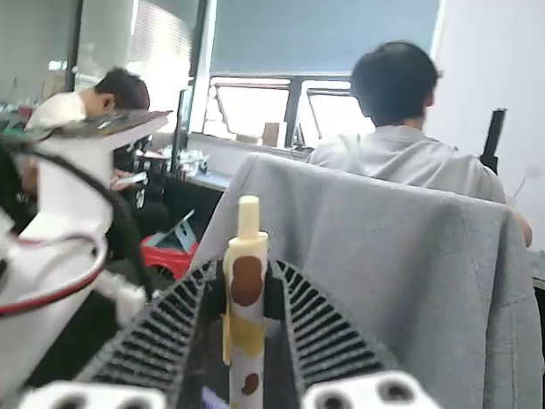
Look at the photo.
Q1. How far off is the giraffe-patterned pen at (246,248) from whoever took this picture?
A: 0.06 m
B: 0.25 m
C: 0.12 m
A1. C

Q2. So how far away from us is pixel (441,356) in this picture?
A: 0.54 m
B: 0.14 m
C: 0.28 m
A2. A

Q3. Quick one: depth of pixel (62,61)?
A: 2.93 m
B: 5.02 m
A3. A

